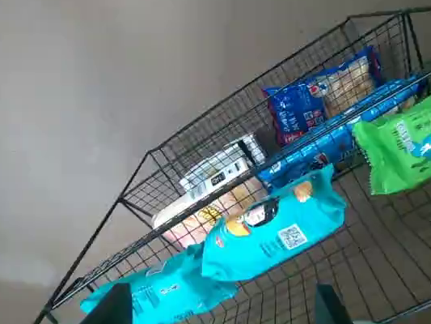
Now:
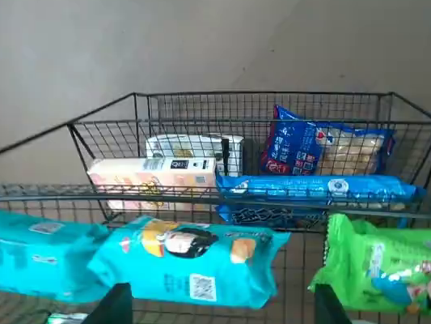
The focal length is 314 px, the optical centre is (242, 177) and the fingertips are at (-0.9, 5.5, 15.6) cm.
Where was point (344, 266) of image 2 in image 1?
[385, 158]
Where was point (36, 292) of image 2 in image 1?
[178, 317]
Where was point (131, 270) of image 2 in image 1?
[234, 259]
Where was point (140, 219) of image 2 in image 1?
[218, 221]
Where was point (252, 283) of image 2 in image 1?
[325, 207]
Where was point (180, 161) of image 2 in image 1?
[217, 176]
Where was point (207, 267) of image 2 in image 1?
[286, 219]
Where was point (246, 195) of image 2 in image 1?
[283, 171]
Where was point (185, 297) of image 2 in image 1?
[285, 253]
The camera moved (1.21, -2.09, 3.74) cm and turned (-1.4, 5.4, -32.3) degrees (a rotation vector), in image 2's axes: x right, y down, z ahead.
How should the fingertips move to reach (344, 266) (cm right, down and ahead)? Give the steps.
In image 1: (385, 158)
Lens distortion: small
Without the rotation = (385, 158) rotated by (1.4, -5.4, 32.3) degrees = (343, 220)
Shift in y = 220 - 266 = -46 px
Pixels from centre = 220 - 177 = 43 px
Depth = (focal length * move down - pixels from centre * move ahead) / shift = (314 * (-2.09) - 43 * 3.74) / (-46) = (-656.26 - 160.82) / (-46) = -817.08 / (-46) = 17.8 cm
Right of the camera = (x - centre x) * depth / focal length = (344 - 242) * 17.8 / 314 = 5.8 cm
Down from the camera = (y - centre y) * depth / focal length = (266 - 177) * 17.8 / 314 = 5.0 cm
Offset = (right, down, depth) - fingertips = (5.8, 5.0, 17.8) - (-0.9, 5.5, 15.6) = (6.7, -0.5, 2.2) cm
Between the fingers? no
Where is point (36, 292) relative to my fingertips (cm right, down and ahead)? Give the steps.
In image 1: (178, 317)
Lens distortion: small
Without the rotation = (178, 317) rotated by (1.4, -5.4, 32.3) degrees = (83, 248)
Shift in x = 83 - 36 = 47 px
Pixels from centre = 83 - 242 = -159 px
Depth = (focal length * move right - pixels from centre * move ahead) / shift = (314 * 1.21 - (-159) * 3.74) / 47 = (379.94 - (-594.66)) / 47 = 974.6 / 47 = 20.7 cm
Right of the camera: about -13.7 cm
Down from the camera: about 7.7 cm
Offset = (right, down, depth) - fingertips = (-13.7, 7.7, 20.7) - (-0.9, 5.5, 15.6) = (-12.8, 2.2, 5.1) cm
Between the fingers? no
